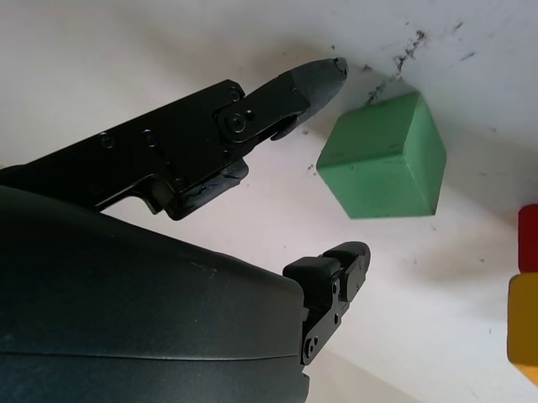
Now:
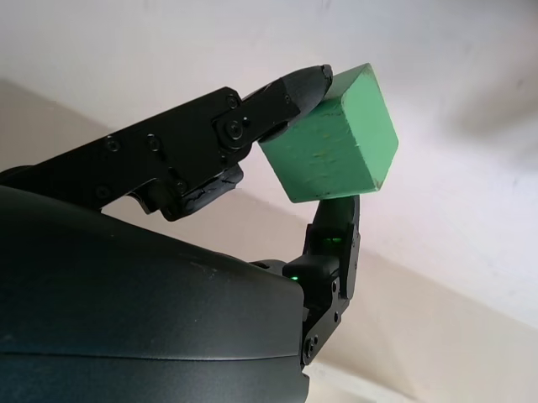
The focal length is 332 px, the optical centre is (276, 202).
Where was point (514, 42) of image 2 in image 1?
[471, 232]
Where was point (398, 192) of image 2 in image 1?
[378, 321]
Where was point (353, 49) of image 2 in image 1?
[332, 211]
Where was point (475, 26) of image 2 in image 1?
[437, 215]
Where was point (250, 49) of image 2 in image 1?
[239, 194]
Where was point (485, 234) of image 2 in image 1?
[467, 369]
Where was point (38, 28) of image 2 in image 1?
[47, 145]
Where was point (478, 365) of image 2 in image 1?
out of view
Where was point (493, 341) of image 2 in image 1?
out of view
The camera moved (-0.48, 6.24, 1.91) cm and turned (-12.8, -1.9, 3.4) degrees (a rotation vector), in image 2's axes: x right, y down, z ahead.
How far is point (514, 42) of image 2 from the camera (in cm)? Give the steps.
Same point in image 1: (471, 232)
Lens distortion: small
With the camera's turn undone = (471, 232) rotated by (12.8, 1.9, -3.4) degrees = (487, 145)
Disparity in y = 145 − 42 = 103 px
Pixels from centre = 145 − 202 = -57 px
Depth = (focal length × move down − pixels from centre × move ahead) ÷ disparity = (332 × 6.24 − (-57) × 1.91) ÷ 103 = (2071.68 − (-108.87)) ÷ 103 = 2180.55 ÷ 103 = 21.2 cm
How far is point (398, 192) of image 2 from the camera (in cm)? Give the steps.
Same point in image 1: (378, 321)
Lens distortion: small
With the camera's turn undone = (378, 321) rotated by (12.8, 1.9, -3.4) degrees = (389, 237)
Disparity in y = 237 − 192 = 45 px
Pixels from centre = 237 − 202 = 35 px
Depth = (focal length × move down − pixels from centre × move ahead) ÷ disparity = (332 × 6.24 − 35 × 1.91) ÷ 45 = (2071.68 − 66.85) ÷ 45 = 2004.83 ÷ 45 = 44.6 cm
